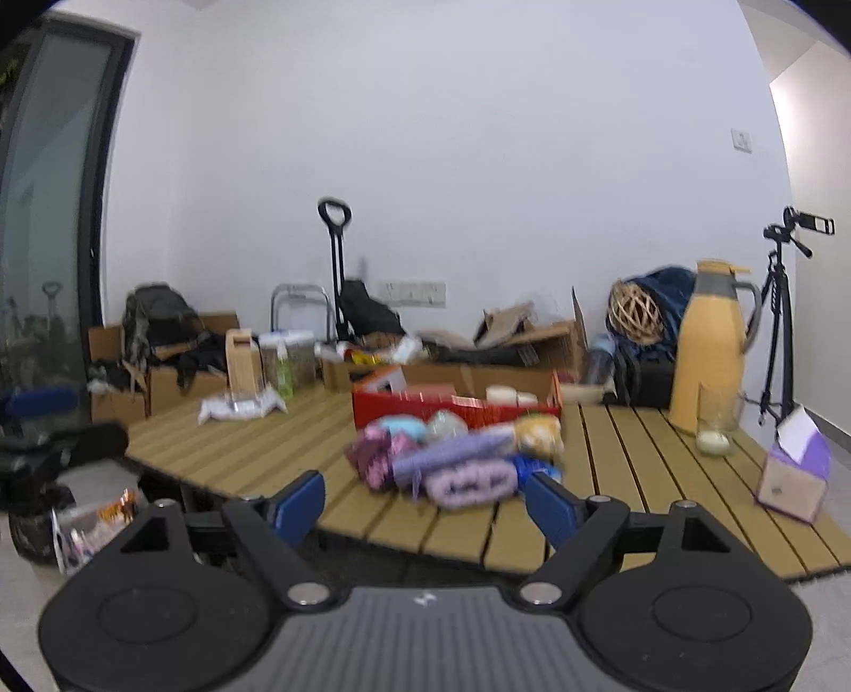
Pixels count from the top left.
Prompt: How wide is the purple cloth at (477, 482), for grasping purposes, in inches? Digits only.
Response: 1.9

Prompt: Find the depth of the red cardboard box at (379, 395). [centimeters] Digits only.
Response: 61.2

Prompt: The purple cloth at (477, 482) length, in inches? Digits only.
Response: 4.0

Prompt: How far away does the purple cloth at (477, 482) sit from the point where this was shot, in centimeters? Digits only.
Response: 41.3

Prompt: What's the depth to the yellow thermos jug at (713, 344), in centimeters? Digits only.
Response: 53.8

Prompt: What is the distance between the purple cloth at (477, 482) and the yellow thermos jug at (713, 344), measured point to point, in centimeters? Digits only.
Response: 47.8

